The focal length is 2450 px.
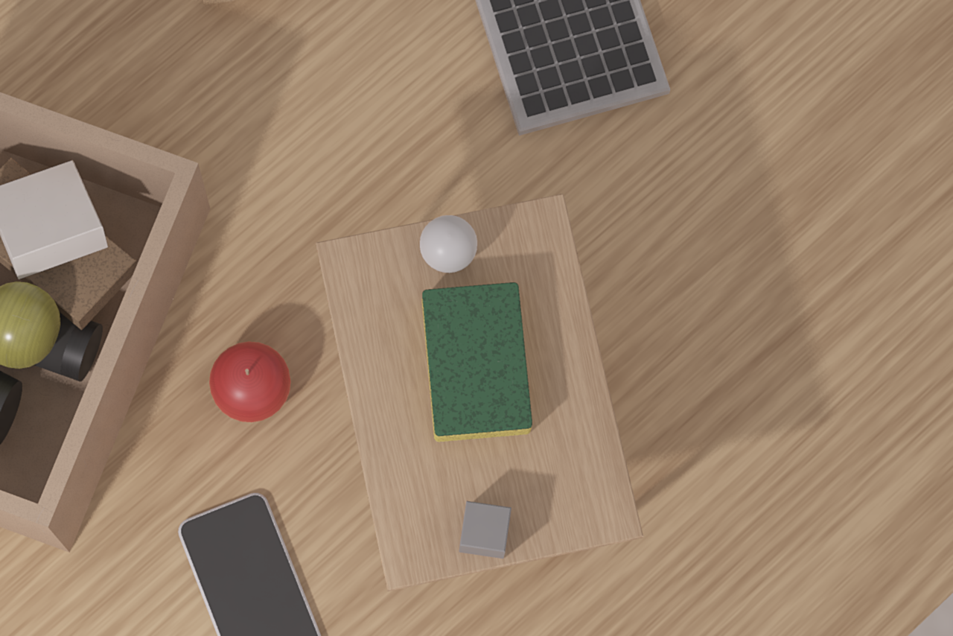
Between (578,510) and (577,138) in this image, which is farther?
(577,138)

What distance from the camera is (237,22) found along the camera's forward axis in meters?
2.04

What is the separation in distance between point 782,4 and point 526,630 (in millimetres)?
567

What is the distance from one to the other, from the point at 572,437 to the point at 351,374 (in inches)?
6.70

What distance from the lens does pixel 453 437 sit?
1795 millimetres

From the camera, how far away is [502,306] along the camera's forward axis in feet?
5.93

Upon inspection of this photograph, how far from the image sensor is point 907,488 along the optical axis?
1953mm

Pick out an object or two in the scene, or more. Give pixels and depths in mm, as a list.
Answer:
- ball [448, 243]: 1801 mm
- sponge [476, 362]: 1796 mm

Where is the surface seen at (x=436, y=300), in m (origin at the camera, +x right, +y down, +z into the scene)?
(-0.029, -0.013, 1.807)

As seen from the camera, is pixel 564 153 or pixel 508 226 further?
pixel 564 153

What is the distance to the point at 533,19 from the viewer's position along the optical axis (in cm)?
202.5

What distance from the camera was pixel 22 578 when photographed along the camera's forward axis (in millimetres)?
1916

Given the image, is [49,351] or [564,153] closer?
[49,351]

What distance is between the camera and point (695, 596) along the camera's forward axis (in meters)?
1.93

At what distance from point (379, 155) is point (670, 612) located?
44.0cm

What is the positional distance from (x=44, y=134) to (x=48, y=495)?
29.0 cm

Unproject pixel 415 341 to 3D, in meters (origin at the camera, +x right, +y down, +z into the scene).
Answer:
(-0.045, 0.017, 1.826)

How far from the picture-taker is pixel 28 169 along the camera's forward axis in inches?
78.55
